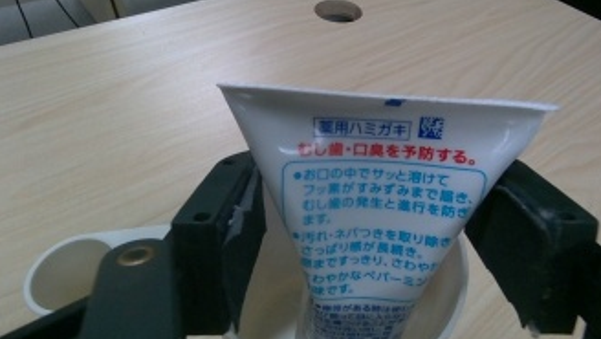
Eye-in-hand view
| nearer item, the white toothpaste tube at column 380, row 209 vs the white cup at column 68, row 268 | white toothpaste tube |
| nearer item, the point at column 554, row 180 vs the point at column 382, row 143 | point at column 382, row 143 |
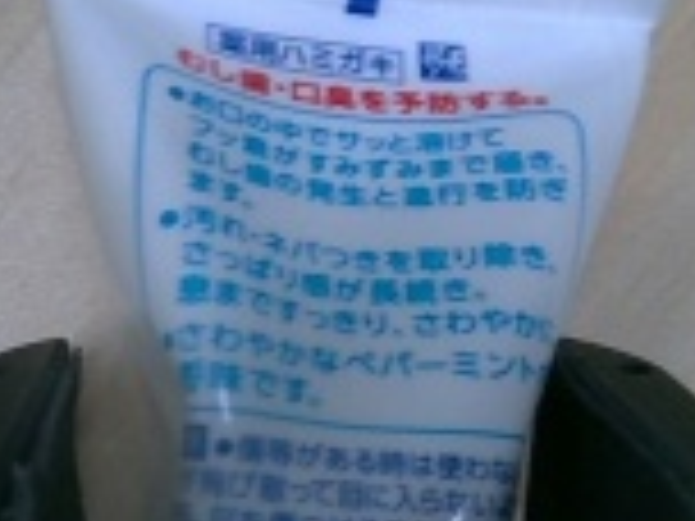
| nearer item, the point at column 496, row 121 vs the point at column 665, row 363 | point at column 496, row 121 |
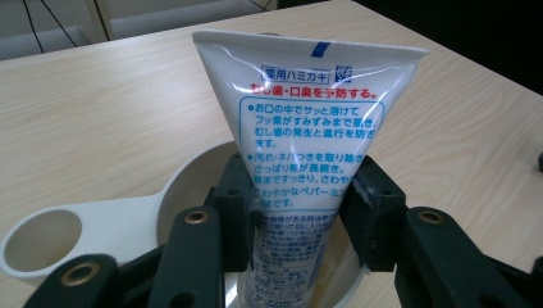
| nearer item, the point at column 471, row 271 vs the toothpaste tube at column 307, row 128 | point at column 471, row 271 |
